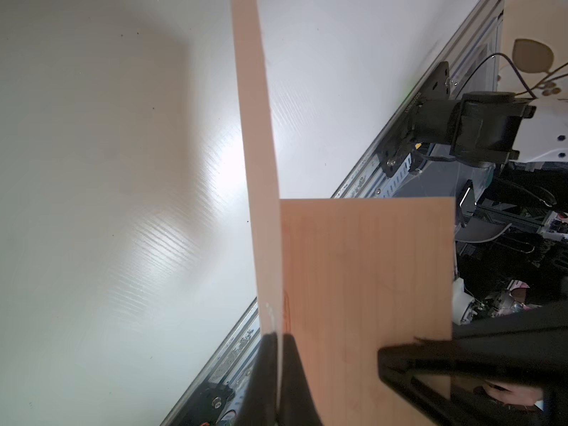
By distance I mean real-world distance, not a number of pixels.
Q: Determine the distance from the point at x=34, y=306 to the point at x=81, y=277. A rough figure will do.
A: 4 cm
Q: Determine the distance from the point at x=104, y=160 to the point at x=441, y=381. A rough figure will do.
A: 25 cm
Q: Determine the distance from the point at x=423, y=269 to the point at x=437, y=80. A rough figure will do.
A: 43 cm
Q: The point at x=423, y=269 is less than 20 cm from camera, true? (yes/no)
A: yes
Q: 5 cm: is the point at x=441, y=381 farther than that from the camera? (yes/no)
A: yes
